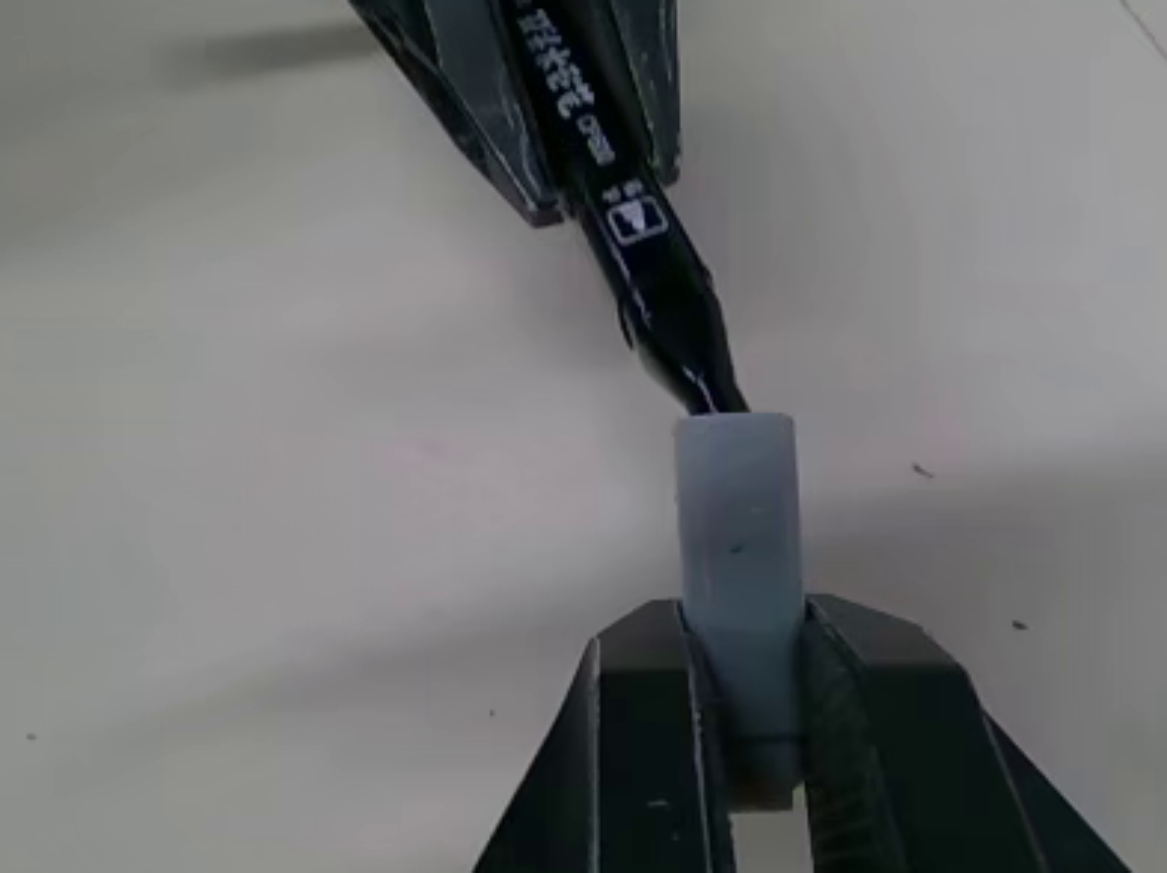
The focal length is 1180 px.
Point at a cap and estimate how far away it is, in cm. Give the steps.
Position in the image: (731, 547)
Opposite edges: (736, 414), (751, 809)
Size in pixels = sqrt((751 - 736)**2 + (809 - 414)**2) = 395 px
Actual size ~ 3.3 cm
Distance from the camera = focal length * actual size / size in pixels = 1180 * 3.3 / 395 = 9.9 cm
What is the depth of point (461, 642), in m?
0.178
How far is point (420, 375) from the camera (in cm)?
19.9
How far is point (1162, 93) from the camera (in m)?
0.278
